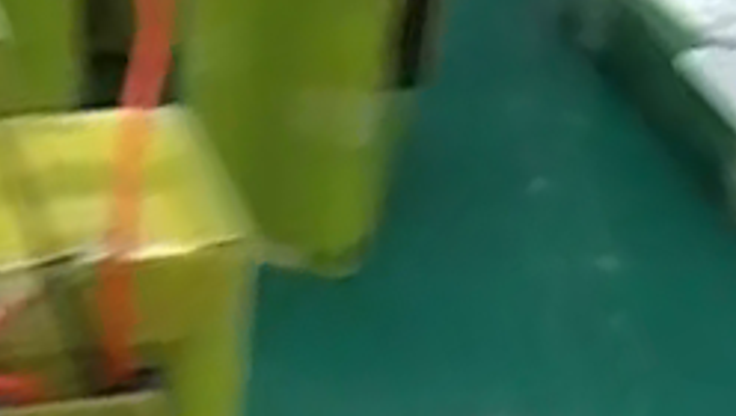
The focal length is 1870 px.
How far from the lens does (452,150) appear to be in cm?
79.5

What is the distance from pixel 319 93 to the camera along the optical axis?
2.158ft

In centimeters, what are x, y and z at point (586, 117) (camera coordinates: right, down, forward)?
(9.3, -3.9, 80.6)

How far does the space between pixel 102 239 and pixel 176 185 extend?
0.033m

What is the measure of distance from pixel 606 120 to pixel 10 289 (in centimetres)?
42.2

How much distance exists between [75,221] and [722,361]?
0.301 m

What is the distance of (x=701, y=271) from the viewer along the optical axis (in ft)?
2.308

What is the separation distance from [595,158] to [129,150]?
360mm

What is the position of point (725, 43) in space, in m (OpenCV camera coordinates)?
(0.150, -0.069, 0.795)

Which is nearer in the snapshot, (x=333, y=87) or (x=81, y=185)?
(x=81, y=185)

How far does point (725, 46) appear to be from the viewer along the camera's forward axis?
791 mm

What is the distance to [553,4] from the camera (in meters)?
0.898

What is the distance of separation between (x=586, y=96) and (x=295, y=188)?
0.652 ft

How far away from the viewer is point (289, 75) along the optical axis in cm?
65.6

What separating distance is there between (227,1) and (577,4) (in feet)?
0.929

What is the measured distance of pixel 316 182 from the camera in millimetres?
675

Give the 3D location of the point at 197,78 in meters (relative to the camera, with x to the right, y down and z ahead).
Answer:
(-0.060, -0.046, 0.656)

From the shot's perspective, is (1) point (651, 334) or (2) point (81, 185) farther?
(1) point (651, 334)

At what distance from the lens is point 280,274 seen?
691 millimetres

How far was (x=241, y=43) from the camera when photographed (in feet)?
2.133
